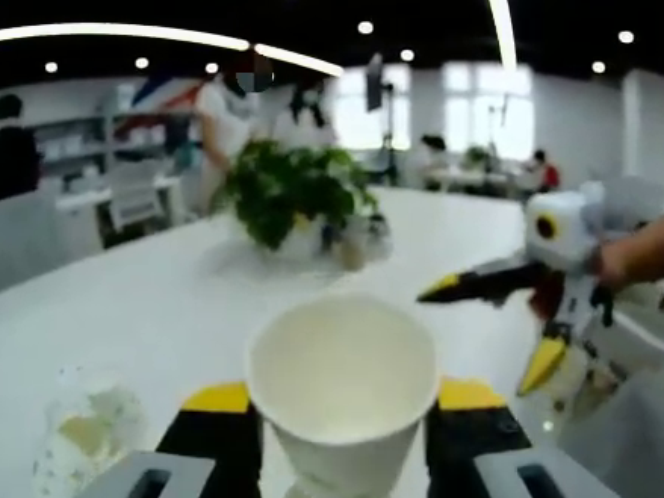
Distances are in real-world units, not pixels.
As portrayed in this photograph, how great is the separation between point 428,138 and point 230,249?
10.306ft

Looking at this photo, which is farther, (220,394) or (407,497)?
(407,497)

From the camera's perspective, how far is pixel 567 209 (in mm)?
233

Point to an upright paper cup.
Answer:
(342, 392)

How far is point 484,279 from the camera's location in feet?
1.024

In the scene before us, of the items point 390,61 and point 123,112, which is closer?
point 123,112

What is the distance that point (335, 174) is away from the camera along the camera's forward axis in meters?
0.706

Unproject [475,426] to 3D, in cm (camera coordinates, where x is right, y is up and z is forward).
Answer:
(3.8, -4.7, 7.0)

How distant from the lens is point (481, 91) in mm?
4495

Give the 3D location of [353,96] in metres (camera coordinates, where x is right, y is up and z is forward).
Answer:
(0.395, 2.832, 5.520)

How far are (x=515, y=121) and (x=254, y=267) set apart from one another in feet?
17.033

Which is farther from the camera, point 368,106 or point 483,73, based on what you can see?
point 483,73

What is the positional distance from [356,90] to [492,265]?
5.925 m

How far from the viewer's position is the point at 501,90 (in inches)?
169.91

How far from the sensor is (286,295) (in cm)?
64.4

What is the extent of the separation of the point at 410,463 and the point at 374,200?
613 millimetres

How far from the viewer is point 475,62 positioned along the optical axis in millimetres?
4389

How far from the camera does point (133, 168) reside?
244.2cm
